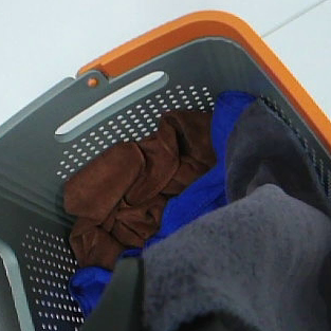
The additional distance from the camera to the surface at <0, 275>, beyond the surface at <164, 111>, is 127 mm.
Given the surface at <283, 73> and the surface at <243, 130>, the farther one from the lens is the surface at <243, 130>.
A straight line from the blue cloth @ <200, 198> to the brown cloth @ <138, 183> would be 66 mm long.
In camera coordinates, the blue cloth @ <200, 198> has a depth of 501 mm.
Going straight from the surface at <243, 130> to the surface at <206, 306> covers 354 mm.
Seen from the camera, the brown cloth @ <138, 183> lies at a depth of 522 mm.
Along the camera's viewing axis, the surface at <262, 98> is 445 mm out.
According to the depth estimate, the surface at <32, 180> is 486 mm from the camera.
